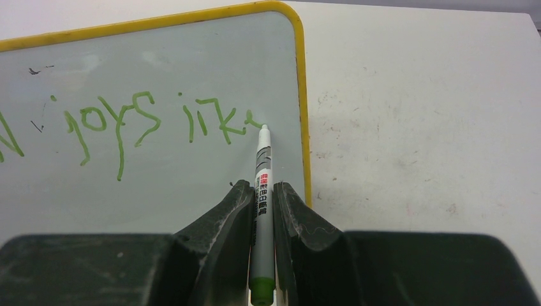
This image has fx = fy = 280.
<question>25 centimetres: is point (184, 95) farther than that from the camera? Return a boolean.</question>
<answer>false</answer>
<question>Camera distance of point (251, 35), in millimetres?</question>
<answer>173 millimetres</answer>
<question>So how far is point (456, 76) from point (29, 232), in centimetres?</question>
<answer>54.6 centimetres</answer>
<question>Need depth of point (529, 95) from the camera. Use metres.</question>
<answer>0.378 metres</answer>
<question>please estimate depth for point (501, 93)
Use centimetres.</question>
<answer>38.3 centimetres</answer>
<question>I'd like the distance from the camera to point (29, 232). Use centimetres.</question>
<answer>23.9 centimetres</answer>
